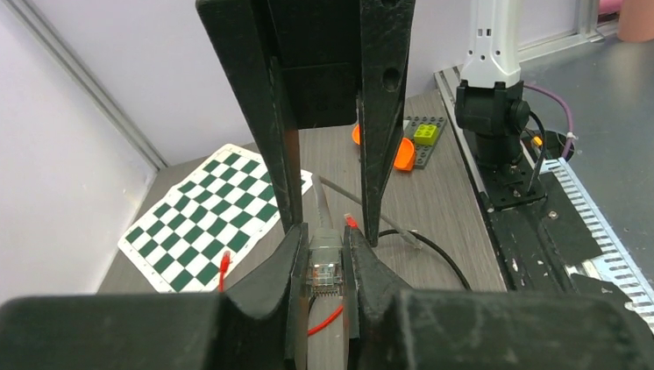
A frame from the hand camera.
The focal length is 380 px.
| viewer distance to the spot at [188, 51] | 0.80 meters |
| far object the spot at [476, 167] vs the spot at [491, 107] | The spot at [476, 167] |
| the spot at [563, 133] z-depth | 0.58 meters |
